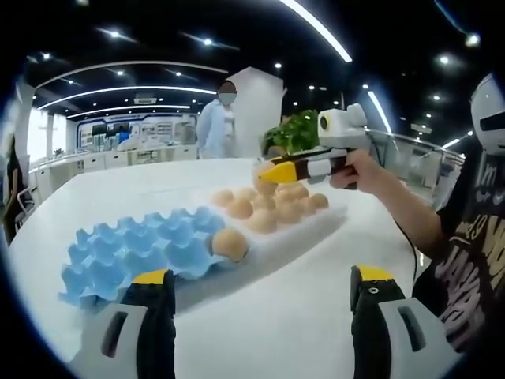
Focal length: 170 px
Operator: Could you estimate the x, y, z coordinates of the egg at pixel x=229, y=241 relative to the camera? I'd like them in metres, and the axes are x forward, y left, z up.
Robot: (0.163, 0.031, -0.049)
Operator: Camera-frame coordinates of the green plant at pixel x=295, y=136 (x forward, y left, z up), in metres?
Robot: (0.753, -0.172, 0.272)
